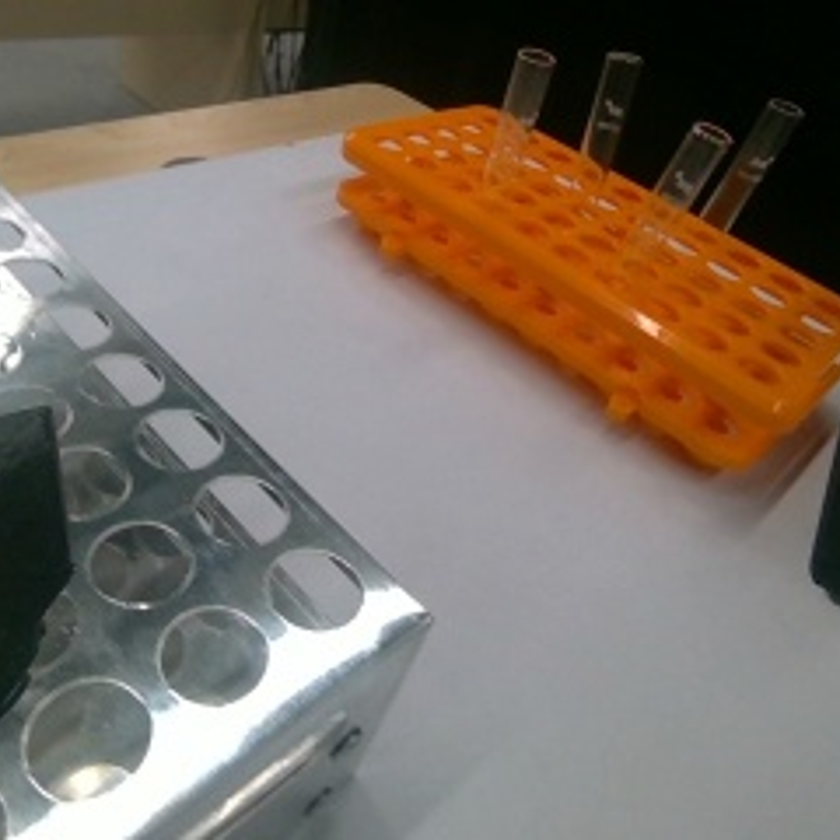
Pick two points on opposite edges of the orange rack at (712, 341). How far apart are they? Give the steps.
Real size ≈ 23.6 cm
Edge pixels: (343, 144), (811, 404)
Size in pixels = √((811 - 343)² + (404 - 144)²) = 535 px
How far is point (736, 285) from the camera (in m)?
0.34
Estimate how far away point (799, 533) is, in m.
0.30
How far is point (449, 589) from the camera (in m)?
0.24
